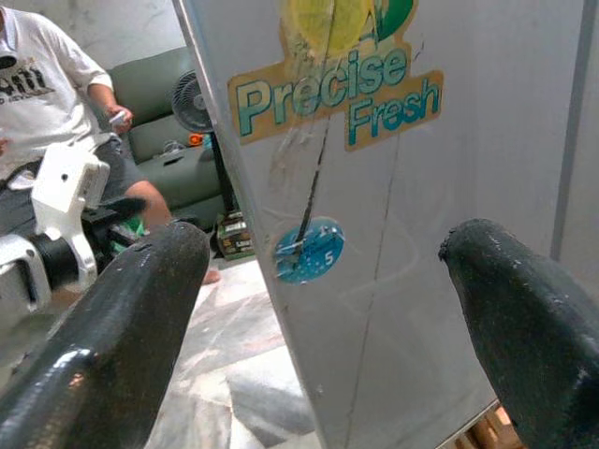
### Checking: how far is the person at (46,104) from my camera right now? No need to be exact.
101 cm.

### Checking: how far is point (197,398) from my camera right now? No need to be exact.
105 cm.

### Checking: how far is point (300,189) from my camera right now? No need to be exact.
31 cm.

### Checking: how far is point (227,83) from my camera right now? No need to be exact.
26 cm.

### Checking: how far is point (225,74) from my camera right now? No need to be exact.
26 cm.

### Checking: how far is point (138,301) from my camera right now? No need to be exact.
7 cm.

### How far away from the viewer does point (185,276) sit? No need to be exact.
8 cm.

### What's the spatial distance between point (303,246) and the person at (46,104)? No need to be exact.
103 cm.

